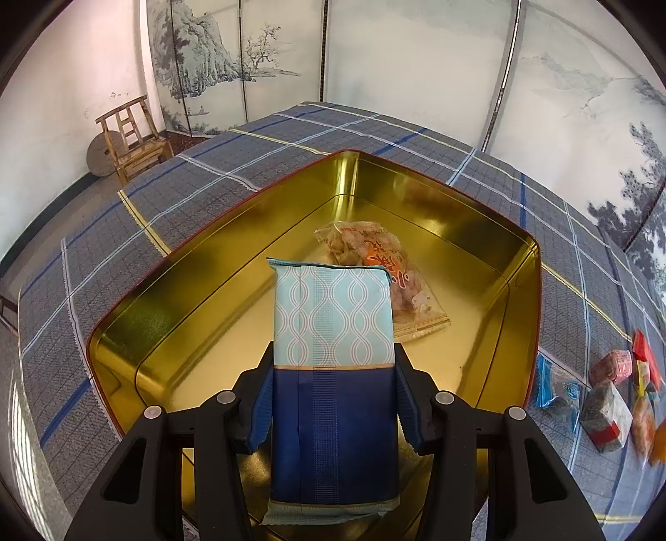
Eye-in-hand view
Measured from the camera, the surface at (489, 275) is 7.2 inches away.
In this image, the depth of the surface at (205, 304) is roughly 6.0 inches.
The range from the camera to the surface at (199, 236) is 4.9 inches.
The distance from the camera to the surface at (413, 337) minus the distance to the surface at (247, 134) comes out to -8.2 inches.
